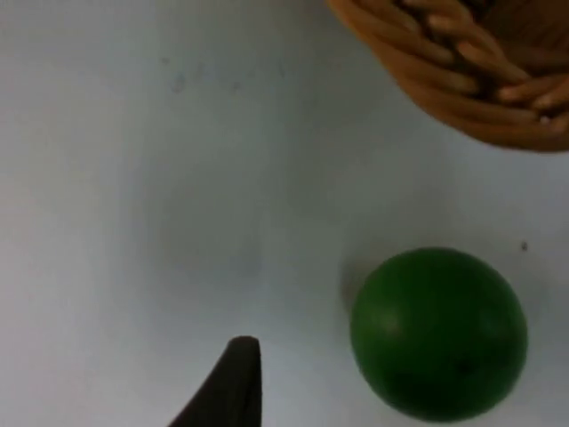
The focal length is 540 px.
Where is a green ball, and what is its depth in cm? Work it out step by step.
Pixel: (437, 334)
Endpoints: (350, 334), (527, 334)
Apparent size = 527 − 350 = 177 px
Physical size ≈ 4.3 cm
Distance = focal length × physical size ÷ apparent size = 540 × 4.3 ÷ 177 = 13.1 cm
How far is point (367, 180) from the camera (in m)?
0.160
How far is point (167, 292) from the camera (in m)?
0.160
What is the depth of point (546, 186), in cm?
16.3
